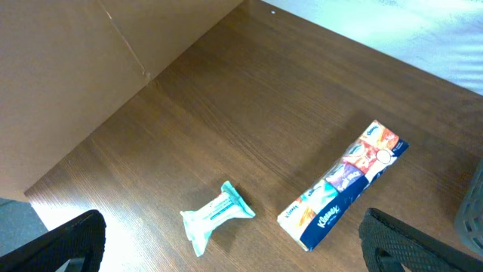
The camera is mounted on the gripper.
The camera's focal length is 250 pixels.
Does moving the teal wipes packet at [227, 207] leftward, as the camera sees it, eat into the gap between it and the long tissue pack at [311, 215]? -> no
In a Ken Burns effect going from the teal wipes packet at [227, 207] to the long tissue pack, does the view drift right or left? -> right
